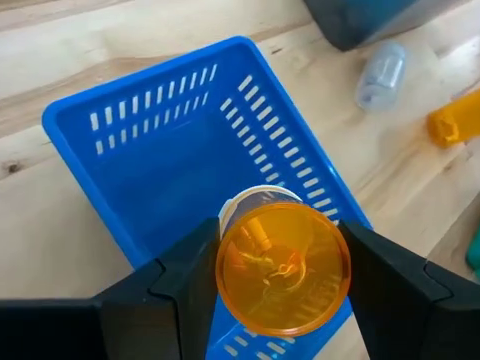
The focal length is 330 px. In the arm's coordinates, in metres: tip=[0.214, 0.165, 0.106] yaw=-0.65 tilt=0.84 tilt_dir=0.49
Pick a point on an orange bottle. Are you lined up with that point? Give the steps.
Orange bottle: at (282, 265)
Where the gripper would land if lowered vertically: (279, 239)
Gap right in the picture ≈ -0.007 m
Gap up in the picture ≈ -0.010 m
Picture right, in the arm's axes = (cos(yaw), sin(yaw)) = (cos(-0.65), sin(-0.65)) = (0.796, -0.605)
Picture up, in the arm's axes = (-sin(yaw), cos(yaw)) = (0.605, 0.796)
Move = gap right * picture right + gap up * picture up = -0.007 * (0.796, -0.605) + (-0.010) * (0.605, 0.796) = (-0.012, -0.004) m
Target = tip + move = (0.214, 0.165) + (-0.012, -0.004) = (0.202, 0.161) m
Distance to move = sqrt((-0.012)^2 + (-0.004)^2) = 0.013 m
Lined up (within 0.02 m)? 0.013 < 0.02, so yes
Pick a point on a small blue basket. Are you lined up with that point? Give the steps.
Small blue basket: at (177, 150)
Where the gripper would land if lowered vertically: (279, 239)
Gap right in the picture ≈ -0.021 m
Gap up in the picture ≈ 0.073 m
Picture right, in the arm's axes = (cos(yaw), sin(yaw)) = (cos(-0.65), sin(-0.65)) = (0.796, -0.605)
Picture up, in the arm's axes = (-sin(yaw), cos(yaw)) = (0.605, 0.796)
Move = gap right * picture right + gap up * picture up = -0.021 * (0.796, -0.605) + 0.073 * (0.605, 0.796) = (0.027, 0.071) m
Target = tip + move = (0.214, 0.165) + (0.027, 0.071) = (0.241, 0.236) m
Distance to move = sqrt(0.027^2 + 0.071^2) = 0.076 m
Lined up (within 0.02 m)? 0.076 >= 0.02, so no
